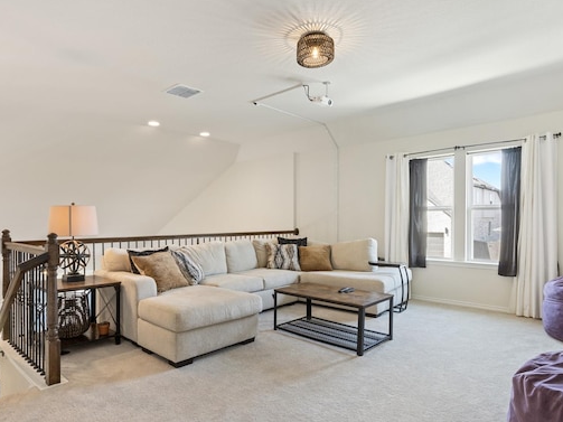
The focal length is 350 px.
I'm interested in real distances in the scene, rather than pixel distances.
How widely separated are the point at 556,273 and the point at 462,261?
1.01 m

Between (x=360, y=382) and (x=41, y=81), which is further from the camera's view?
(x=41, y=81)

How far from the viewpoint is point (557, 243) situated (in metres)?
4.26

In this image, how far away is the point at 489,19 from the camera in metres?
2.75

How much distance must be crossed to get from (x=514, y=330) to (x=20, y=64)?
5.51 metres

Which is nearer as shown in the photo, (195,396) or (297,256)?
(195,396)

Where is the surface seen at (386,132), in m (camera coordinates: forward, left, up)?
(5.48, -1.59, 1.18)

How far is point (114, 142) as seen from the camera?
17.6ft

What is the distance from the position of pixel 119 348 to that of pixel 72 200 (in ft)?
11.6

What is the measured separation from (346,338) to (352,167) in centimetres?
331

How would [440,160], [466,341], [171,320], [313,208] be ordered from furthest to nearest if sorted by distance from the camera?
[313,208] > [440,160] > [466,341] > [171,320]

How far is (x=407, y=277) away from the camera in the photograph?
4880 millimetres

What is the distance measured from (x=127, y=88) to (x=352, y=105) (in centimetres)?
284

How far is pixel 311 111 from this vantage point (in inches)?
201

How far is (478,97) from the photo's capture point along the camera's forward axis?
440 cm

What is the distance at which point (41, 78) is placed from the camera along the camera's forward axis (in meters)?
3.51

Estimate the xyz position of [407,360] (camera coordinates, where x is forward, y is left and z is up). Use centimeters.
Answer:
(292, -104, -123)

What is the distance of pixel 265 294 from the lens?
4420 mm

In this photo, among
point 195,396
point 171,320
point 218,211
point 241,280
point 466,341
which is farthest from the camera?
point 218,211

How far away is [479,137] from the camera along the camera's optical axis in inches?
188

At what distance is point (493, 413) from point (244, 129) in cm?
504

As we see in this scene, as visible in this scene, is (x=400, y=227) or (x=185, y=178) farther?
(x=185, y=178)

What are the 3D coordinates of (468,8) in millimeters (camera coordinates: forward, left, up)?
(2593, -1307, 1419)
